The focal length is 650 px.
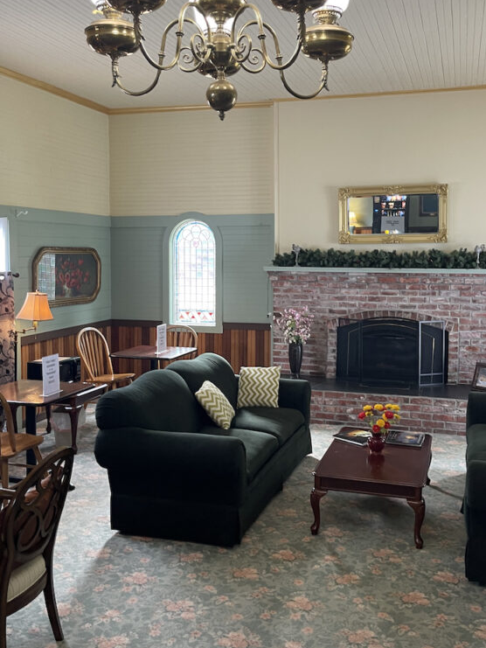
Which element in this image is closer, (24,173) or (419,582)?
(419,582)

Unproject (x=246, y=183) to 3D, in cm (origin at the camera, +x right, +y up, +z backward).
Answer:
(4, 181, -824)

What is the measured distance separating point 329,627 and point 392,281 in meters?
4.79

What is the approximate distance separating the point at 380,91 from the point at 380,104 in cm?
16

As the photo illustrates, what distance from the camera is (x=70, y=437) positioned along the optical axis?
6.47 meters

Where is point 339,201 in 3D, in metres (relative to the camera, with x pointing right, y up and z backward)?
(1.18, 1.49, -7.76)

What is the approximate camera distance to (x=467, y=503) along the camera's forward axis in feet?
12.2

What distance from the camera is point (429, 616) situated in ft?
11.4

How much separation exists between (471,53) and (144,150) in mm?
4357

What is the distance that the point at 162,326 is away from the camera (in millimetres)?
7286

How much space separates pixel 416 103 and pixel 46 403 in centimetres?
531

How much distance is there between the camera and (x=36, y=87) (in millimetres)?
7040

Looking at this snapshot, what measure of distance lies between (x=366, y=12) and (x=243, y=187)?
358 cm

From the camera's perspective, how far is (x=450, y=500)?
4.96 metres

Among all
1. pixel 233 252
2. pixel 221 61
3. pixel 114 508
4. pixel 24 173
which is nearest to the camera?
pixel 221 61

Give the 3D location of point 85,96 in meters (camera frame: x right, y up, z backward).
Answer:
(-1.92, 2.78, -7.83)

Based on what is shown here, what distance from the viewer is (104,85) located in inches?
285

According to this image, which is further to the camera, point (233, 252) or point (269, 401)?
point (233, 252)

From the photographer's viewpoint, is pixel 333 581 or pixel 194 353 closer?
pixel 333 581

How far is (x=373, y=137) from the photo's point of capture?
7600mm

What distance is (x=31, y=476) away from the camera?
2.74 metres

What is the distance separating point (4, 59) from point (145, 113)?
2.48m

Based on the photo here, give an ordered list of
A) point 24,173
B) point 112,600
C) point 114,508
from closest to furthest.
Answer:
point 112,600 < point 114,508 < point 24,173
